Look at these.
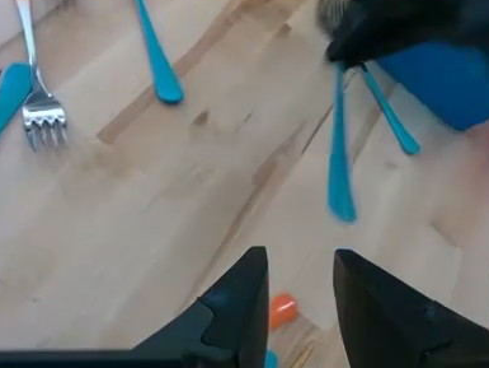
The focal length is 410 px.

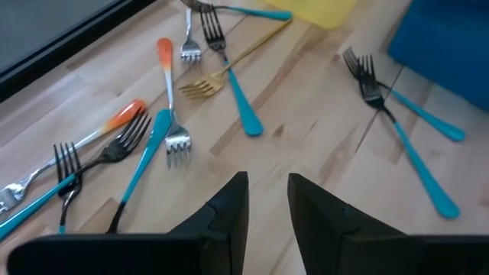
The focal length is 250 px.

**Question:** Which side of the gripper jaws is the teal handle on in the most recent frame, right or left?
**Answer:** Right

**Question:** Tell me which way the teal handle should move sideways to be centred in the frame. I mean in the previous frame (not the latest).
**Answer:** Right

